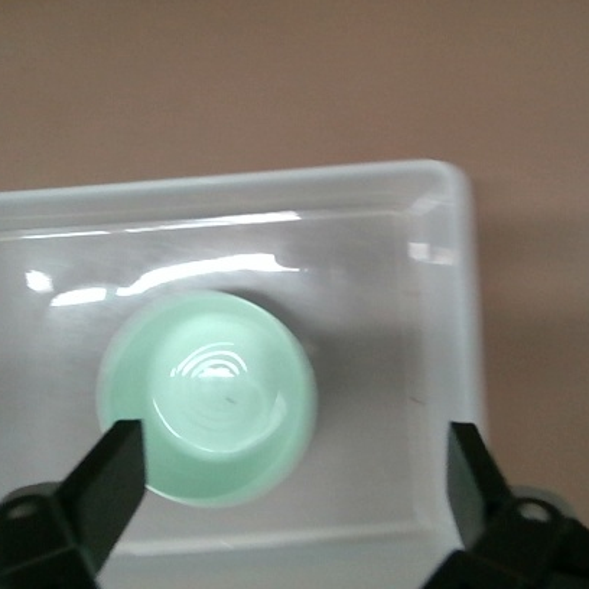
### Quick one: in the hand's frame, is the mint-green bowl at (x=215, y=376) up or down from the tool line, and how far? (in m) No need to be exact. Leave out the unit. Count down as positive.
0.04

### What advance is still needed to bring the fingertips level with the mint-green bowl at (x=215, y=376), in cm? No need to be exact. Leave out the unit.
20

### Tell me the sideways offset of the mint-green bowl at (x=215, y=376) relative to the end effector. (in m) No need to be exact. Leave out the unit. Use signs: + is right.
-0.07

